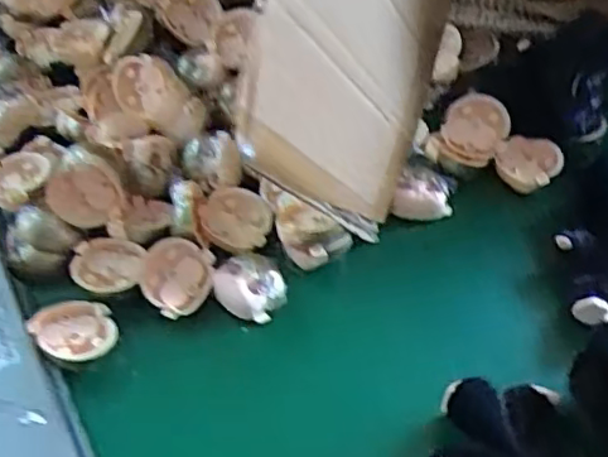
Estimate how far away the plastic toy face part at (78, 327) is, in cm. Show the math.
Endpoints: (26, 329), (119, 330)
Real span ≈ 5.9 cm
Span in the image = √((119 − 26)² + (330 − 329)²) = 93 px
Focal length ≈ 730 px
Distance = focal length × real span / span in the image = 730 × 5.9 / 93 = 46.3 cm
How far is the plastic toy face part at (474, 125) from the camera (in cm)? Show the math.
Endpoints: (474, 92), (474, 167)
Real span ≈ 5.9 cm
Span in the image = 167 − 92 = 75 px
Distance = focal length × real span / span in the image = 730 × 5.9 / 75 = 57.4 cm
